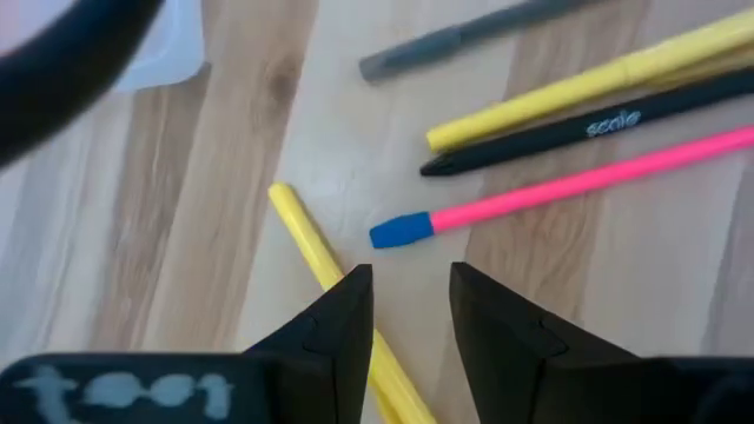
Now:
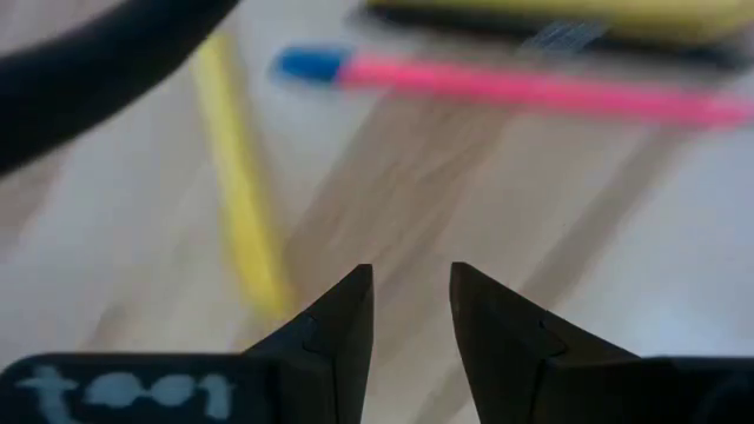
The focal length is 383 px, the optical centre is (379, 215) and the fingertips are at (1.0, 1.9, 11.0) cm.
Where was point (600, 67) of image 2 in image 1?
[659, 134]
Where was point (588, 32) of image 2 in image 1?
[632, 111]
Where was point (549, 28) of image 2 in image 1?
[594, 125]
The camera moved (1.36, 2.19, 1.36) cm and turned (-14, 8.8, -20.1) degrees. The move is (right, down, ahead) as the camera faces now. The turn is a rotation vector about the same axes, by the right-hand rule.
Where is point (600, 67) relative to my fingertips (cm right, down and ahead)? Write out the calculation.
Same point in image 1: (659, 134)
Lens distortion: small
With the camera's turn undone = (659, 134) rotated by (14, -8.8, 20.1) degrees = (614, 135)
Parallax in y = 135 - 67 = 68 px
Pixels from centre = 135 - 215 = -80 px
Depth = (focal length * move down - pixels from centre * move ahead) / parallax = (383 * 2.19 - (-80) * 1.36) / 68 = (838.77 - (-108.8)) / 68 = 947.57 / 68 = 13.9 cm
Right of the camera = (x - centre x) * depth / focal length = (600 - 379) * 13.9 / 383 = 8.0 cm
Down from the camera = (y - centre y) * depth / focal length = (67 - 215) * 13.9 / 383 = -5.4 cm
From the fingertips = (right, down, depth) - fingertips = (8.0, -5.4, 13.9) - (1.0, 1.9, 11.0) = (7.0, -7.3, 2.9) cm
If I closed now, would that point be between the fingertips? no
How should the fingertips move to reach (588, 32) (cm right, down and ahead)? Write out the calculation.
Same point in image 1: (632, 111)
Lens distortion: small
With the camera's turn undone = (632, 111) rotated by (14, -8.8, 20.1) degrees = (604, 104)
Parallax in y = 104 - 32 = 72 px
Pixels from centre = 104 - 215 = -111 px
Depth = (focal length * move down - pixels from centre * move ahead) / parallax = (383 * 2.19 - (-111) * 1.36) / 72 = (838.77 - (-150.96)) / 72 = 989.73 / 72 = 13.7 cm
Right of the camera = (x - centre x) * depth / focal length = (588 - 379) * 13.7 / 383 = 7.5 cm
Down from the camera = (y - centre y) * depth / focal length = (32 - 215) * 13.7 / 383 = -6.5 cm
From the fingertips = (right, down, depth) - fingertips = (7.5, -6.5, 13.7) - (1.0, 1.9, 11.0) = (6.5, -8.4, 2.7) cm
If I closed now, would that point be between the fingertips? no
